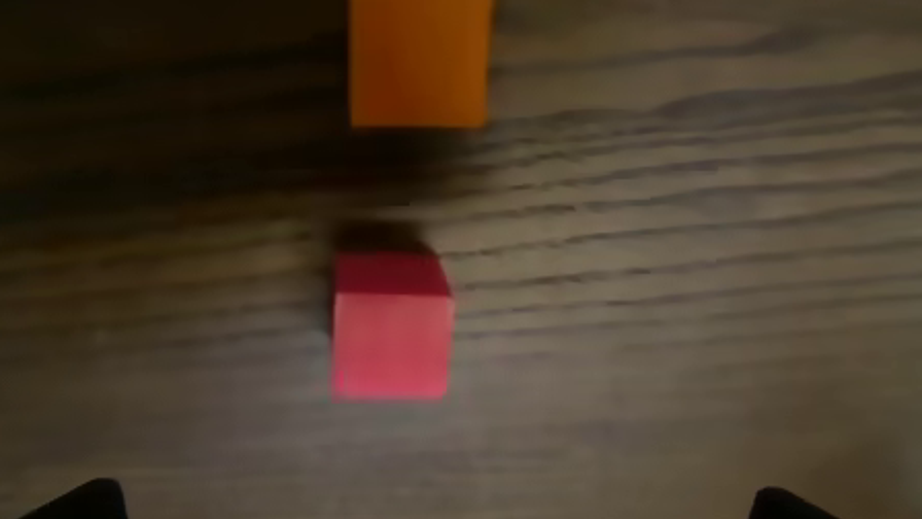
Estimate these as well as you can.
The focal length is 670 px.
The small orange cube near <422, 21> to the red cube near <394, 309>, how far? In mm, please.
Looks like 58 millimeters.
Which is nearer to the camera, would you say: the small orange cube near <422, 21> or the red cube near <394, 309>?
The small orange cube is closer.
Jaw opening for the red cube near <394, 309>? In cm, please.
I'd estimate 2.5 centimeters.
